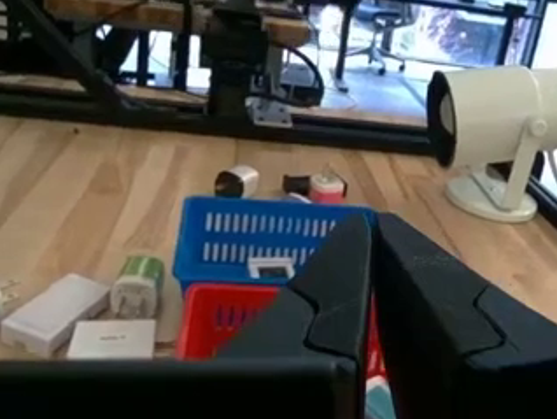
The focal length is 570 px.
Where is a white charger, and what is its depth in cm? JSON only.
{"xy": [39, 325], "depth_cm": 34.4}
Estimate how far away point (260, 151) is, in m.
0.711
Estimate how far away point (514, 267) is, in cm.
52.6
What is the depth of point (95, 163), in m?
0.602
